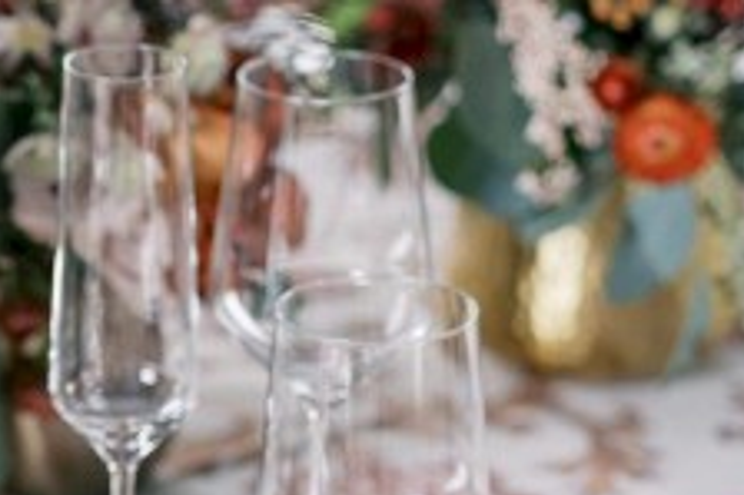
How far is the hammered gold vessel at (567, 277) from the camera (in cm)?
159.3
